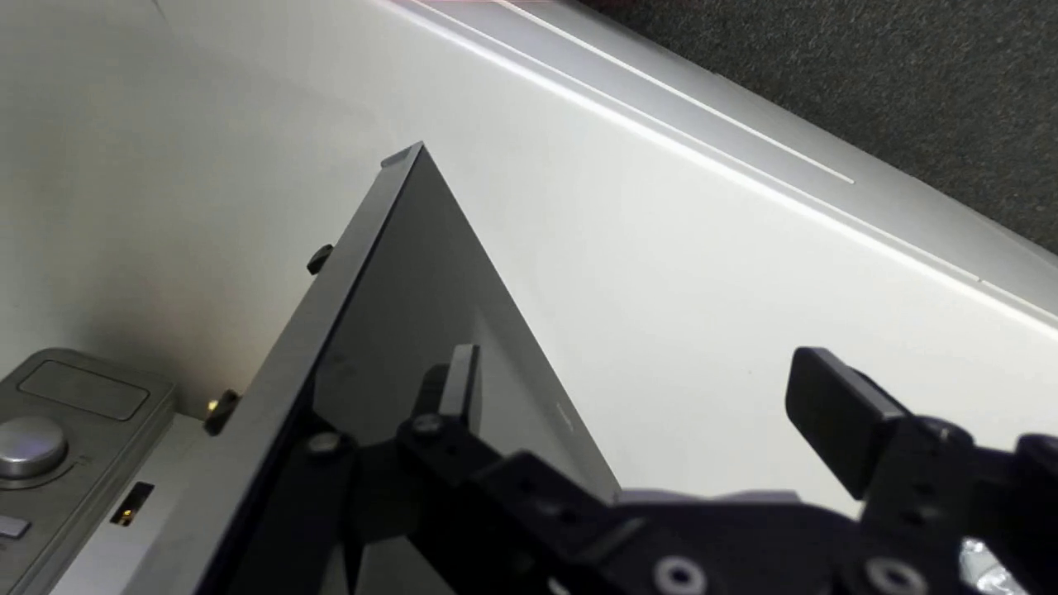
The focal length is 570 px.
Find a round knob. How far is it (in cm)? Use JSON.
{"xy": [30, 435], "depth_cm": 29.3}
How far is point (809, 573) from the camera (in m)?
0.073
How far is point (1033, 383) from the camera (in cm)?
38.0
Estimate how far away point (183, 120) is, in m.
0.288
